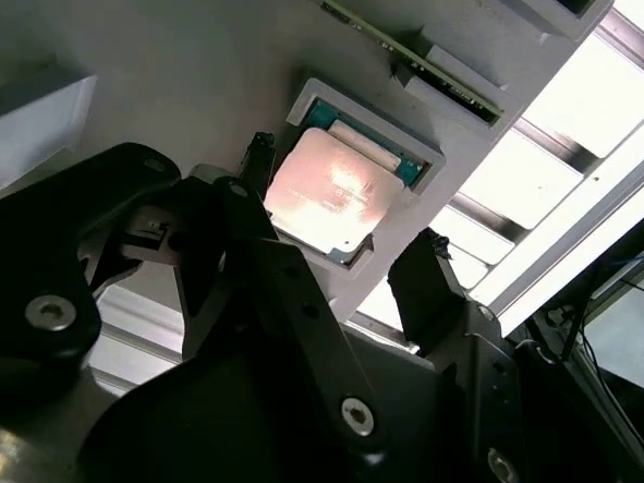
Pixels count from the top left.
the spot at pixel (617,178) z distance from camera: 180 mm.
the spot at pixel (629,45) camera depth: 152 mm.
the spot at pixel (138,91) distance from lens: 156 mm.
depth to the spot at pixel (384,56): 148 mm.
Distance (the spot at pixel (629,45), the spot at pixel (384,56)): 87 mm.
